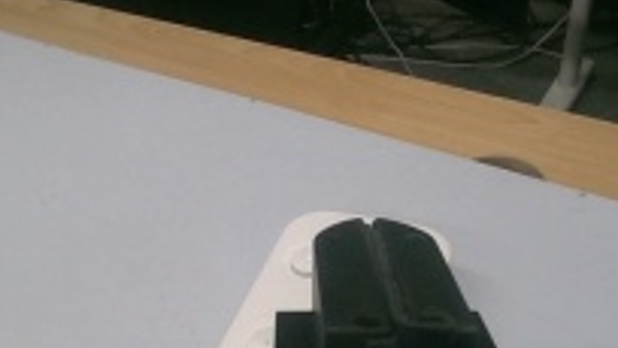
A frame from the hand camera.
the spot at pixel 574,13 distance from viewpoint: 162.9cm
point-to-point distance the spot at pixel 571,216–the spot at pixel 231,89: 25.5cm
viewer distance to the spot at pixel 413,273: 8.7cm
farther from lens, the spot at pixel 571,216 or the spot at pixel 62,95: the spot at pixel 62,95
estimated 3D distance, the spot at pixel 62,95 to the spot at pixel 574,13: 146.3cm
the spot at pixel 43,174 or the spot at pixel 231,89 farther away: the spot at pixel 231,89
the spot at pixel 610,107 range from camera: 164.7cm
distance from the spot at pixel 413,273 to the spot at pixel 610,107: 172.9cm
